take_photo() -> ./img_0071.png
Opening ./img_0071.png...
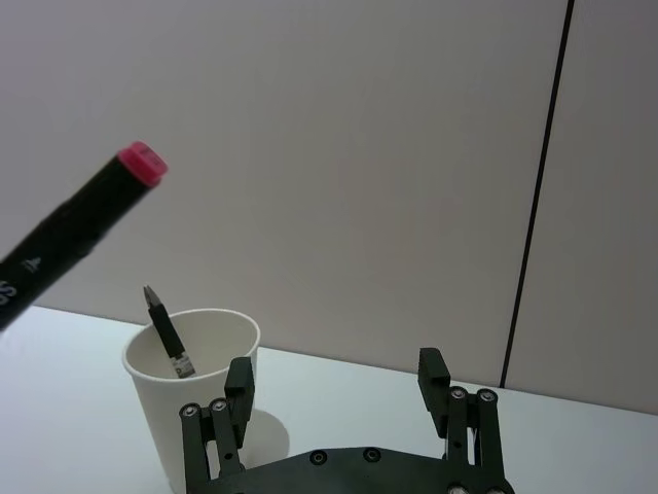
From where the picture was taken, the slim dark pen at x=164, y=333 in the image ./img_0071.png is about 12 inches away.
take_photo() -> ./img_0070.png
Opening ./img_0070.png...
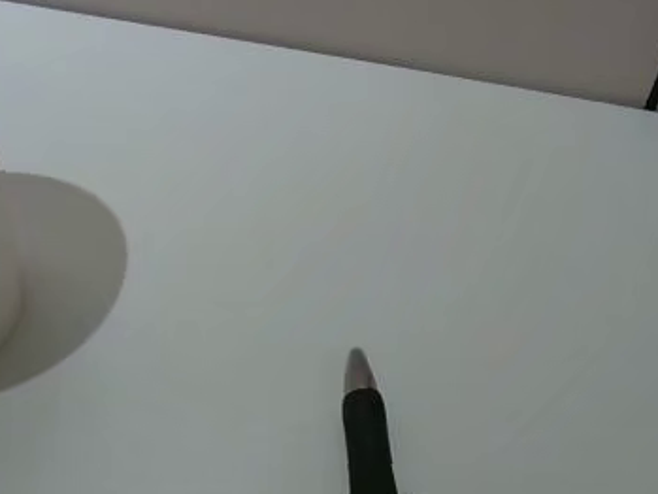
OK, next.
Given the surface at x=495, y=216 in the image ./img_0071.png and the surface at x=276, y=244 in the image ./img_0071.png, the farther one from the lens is the surface at x=276, y=244 in the image ./img_0071.png.
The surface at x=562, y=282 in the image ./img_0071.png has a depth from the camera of 14 inches.
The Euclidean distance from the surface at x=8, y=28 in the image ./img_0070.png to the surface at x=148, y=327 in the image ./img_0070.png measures 7 inches.
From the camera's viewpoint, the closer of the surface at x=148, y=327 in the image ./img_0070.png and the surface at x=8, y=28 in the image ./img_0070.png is the surface at x=148, y=327 in the image ./img_0070.png.
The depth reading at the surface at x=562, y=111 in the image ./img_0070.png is 13 inches.
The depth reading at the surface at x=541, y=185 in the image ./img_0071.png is 13 inches.
